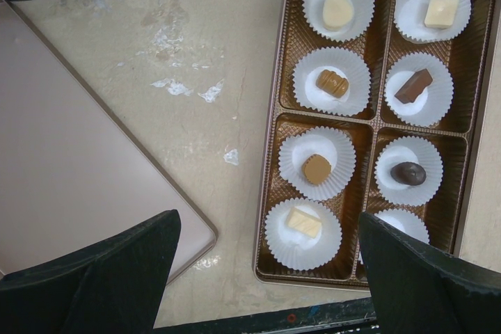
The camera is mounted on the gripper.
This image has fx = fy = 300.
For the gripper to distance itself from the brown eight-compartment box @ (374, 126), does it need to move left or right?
left
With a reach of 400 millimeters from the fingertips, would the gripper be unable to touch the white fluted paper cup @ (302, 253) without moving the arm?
No
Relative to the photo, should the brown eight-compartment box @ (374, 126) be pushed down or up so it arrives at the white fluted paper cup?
down
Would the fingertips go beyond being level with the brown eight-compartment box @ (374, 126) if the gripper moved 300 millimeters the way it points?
Yes
